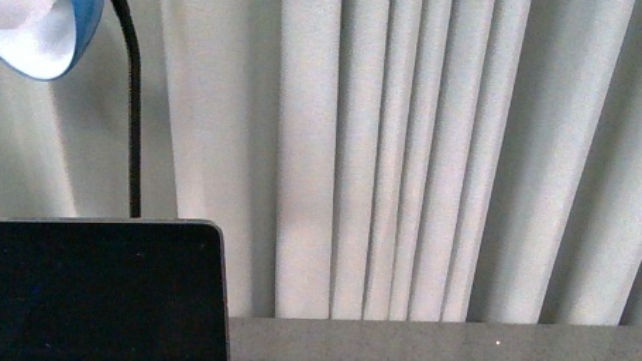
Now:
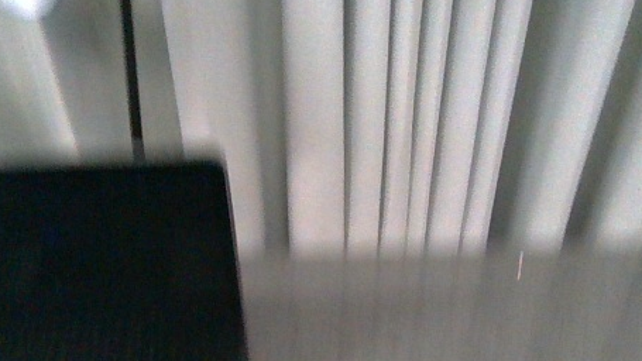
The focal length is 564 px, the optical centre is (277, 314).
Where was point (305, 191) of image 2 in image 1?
[293, 262]
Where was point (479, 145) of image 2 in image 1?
[461, 229]
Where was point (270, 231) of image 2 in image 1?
[257, 299]
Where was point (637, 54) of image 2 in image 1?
[607, 155]
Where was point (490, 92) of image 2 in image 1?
[472, 181]
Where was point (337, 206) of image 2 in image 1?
[324, 278]
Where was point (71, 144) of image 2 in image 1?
[68, 204]
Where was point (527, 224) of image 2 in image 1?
[506, 306]
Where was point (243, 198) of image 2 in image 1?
[233, 265]
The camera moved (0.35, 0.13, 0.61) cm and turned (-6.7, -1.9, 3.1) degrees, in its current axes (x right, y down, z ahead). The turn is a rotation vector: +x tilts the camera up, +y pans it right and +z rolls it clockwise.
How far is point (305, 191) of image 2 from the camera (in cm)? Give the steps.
In image 1: (293, 262)
Lens distortion: small
With the camera's turn undone = (293, 262) rotated by (6.7, 1.9, -3.1) degrees = (308, 193)
Parallax in x = 308 - 305 = 3 px, too small to triangulate
Depth ≈ 57.6 cm
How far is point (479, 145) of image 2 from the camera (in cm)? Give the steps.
In image 1: (461, 229)
Lens distortion: small
With the camera's turn undone = (461, 229) rotated by (6.7, 1.9, -3.1) degrees = (480, 148)
Parallax in y = 148 - 145 = 3 px, too small to triangulate
Depth ≈ 53.7 cm
